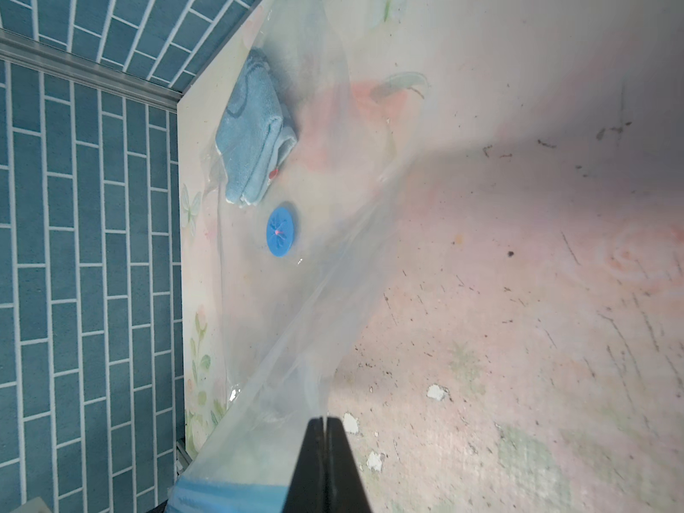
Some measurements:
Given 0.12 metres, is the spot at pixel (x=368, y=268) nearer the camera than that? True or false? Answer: false
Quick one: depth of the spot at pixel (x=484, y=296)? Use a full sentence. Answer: The image puts the spot at pixel (x=484, y=296) at a depth of 0.20 metres.
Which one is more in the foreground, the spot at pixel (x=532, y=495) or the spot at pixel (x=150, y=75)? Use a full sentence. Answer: In this photo, of the spot at pixel (x=532, y=495) and the spot at pixel (x=150, y=75), the one closer to the camera is the spot at pixel (x=532, y=495).
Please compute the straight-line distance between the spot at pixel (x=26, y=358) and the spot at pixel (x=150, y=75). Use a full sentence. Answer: The estimated distance from the spot at pixel (x=150, y=75) to the spot at pixel (x=26, y=358) is 0.54 metres.
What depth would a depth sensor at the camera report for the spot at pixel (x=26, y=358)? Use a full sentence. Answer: Looking through the camera, the spot at pixel (x=26, y=358) is about 0.45 metres away.
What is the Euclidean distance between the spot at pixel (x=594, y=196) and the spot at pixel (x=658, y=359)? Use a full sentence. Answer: A string stretched from the spot at pixel (x=594, y=196) to the spot at pixel (x=658, y=359) would measure 0.08 metres.
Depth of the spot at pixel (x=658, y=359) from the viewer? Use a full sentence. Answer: The spot at pixel (x=658, y=359) has a depth from the camera of 0.15 metres.
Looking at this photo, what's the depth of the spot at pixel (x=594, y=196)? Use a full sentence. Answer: The spot at pixel (x=594, y=196) has a depth from the camera of 0.16 metres.
